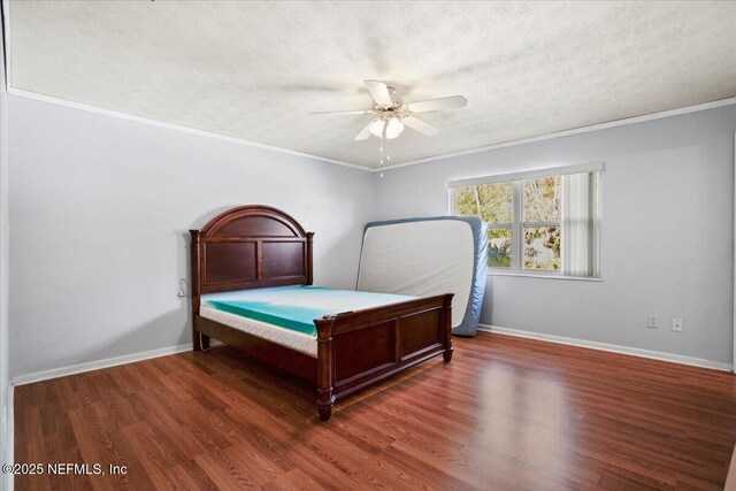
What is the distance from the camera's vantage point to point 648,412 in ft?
7.97

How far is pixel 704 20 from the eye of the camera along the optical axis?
202cm

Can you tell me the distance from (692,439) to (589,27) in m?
2.52

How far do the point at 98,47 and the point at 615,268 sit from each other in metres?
4.90

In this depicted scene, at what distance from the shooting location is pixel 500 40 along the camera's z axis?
7.33 ft

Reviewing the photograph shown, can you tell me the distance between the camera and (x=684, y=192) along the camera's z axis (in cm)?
340

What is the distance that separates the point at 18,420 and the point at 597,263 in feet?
17.1

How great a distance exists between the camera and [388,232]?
5.49 meters

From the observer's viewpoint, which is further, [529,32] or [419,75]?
[419,75]

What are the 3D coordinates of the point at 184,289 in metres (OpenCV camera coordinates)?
(-2.02, 0.48, 3.88)

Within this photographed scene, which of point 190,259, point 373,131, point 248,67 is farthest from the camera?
point 190,259

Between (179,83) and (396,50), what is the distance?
1.77m

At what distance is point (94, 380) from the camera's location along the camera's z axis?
3.05 m

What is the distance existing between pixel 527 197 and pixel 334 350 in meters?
3.31

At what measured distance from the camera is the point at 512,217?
182 inches

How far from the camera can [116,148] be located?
3.43 meters

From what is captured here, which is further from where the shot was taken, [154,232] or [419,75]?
[154,232]

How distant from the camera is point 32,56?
2434 mm

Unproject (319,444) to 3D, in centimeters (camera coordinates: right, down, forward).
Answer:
(-29, 118, 210)

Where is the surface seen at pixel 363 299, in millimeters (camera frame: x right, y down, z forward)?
(-40, 539, 3518)

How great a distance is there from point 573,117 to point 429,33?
90.1 inches

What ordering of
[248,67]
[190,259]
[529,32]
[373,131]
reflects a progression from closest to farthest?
[529,32] → [248,67] → [373,131] → [190,259]

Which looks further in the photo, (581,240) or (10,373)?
(581,240)
